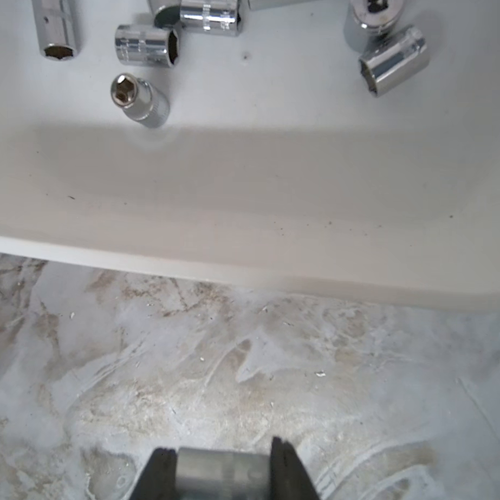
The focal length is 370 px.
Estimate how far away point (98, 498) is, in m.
0.211
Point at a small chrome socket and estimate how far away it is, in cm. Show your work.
Position in the image: (140, 99)
Endpoints: (112, 82), (166, 118)
Apparent span = √((166 - 112)² + (118 - 82)²) = 65 px
Real span ≈ 2.8 cm
Distance from the camera = focal length · real span / apparent span = 370 · 2.8 / 65 = 15.9 cm
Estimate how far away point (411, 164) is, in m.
0.153
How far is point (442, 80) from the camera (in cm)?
14.7
